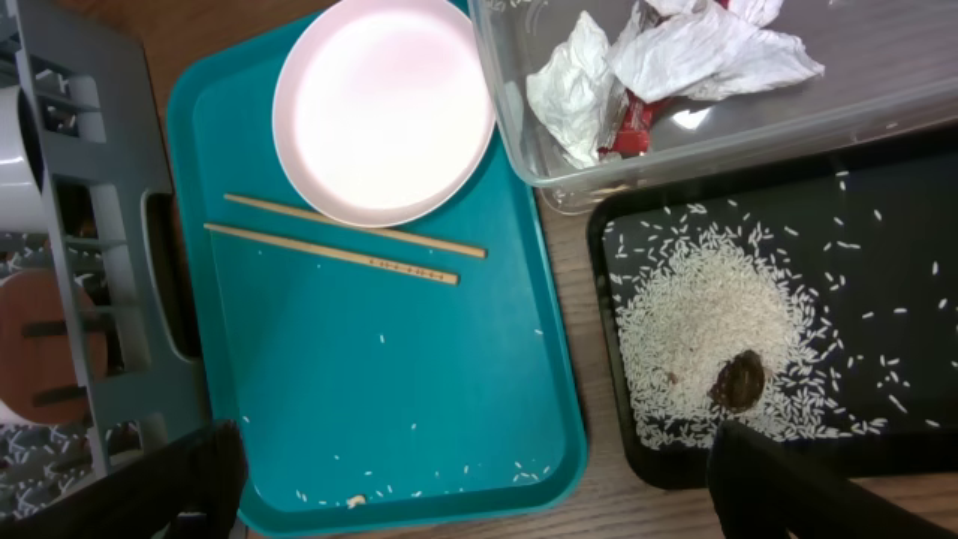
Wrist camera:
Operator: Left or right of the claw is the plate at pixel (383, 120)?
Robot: Left.
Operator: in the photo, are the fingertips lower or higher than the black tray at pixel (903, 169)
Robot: Lower.
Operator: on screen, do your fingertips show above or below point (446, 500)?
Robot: Above.
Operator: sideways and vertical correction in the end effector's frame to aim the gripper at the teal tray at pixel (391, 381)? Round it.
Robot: Left 3 inches / down 7 inches.
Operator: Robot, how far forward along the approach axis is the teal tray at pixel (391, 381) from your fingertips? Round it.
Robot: 9 inches.
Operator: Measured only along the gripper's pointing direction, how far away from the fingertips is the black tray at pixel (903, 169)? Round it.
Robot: 9 inches.
